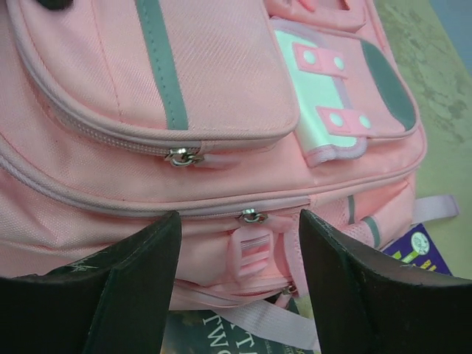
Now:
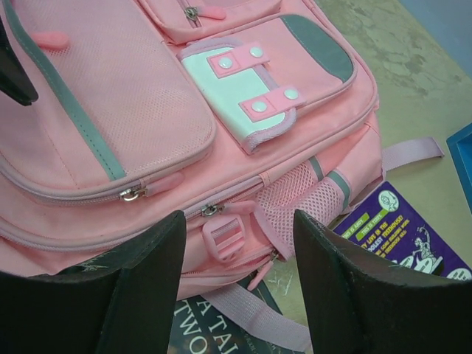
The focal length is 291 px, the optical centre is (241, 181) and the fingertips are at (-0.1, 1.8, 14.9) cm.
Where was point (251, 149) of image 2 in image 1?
[318, 162]
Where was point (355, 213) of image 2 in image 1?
[387, 250]
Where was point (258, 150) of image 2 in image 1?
[319, 166]
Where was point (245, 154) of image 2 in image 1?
[306, 166]
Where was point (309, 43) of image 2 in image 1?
[380, 80]
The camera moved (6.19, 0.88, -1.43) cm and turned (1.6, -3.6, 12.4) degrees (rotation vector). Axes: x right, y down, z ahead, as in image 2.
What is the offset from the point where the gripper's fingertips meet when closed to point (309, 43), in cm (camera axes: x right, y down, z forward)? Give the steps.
In image 1: (380, 80)
Lens distortion: small
Without the rotation = (380, 80) rotated by (-1.6, 3.6, -12.4) degrees = (376, 56)
Shift in x = 376 - 309 = 67 px
Pixels from centre = 376 - 241 = 135 px
Depth = (focal length * move right - pixels from centre * move ahead) / shift = (291 * 6.19 - 135 * (-1.43)) / 67 = (1801.29 - (-193.05)) / 67 = 1994.34 / 67 = 29.8 cm
Right of the camera = (x - centre x) * depth / focal length = (309 - 241) * 29.8 / 291 = 7.0 cm
Down from the camera = (y - centre y) * depth / focal length = (43 - 181) * 29.8 / 291 = -14.1 cm
From the fingertips = (right, down, depth) - fingertips = (7.0, -14.1, 29.8) - (-0.1, 1.8, 14.9) = (7.1, -15.9, 14.9) cm
Between the fingers? no
